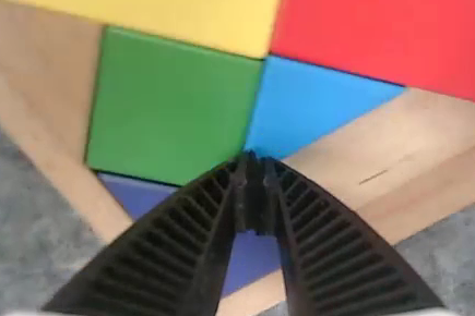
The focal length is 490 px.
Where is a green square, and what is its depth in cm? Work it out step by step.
Location: (173, 101)
Edge pixels: (95, 96), (246, 129)
Span in the image = √((246 − 95)² + (129 − 96)²) = 155 px
Actual span ≈ 3.6 cm
Depth = focal length × actual span / span in the image = 490 × 3.6 / 155 = 11.4 cm
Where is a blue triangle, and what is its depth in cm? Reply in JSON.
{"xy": [306, 101], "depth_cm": 11.9}
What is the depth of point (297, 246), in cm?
9.6
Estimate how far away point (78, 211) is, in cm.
13.2
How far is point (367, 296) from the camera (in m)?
0.084
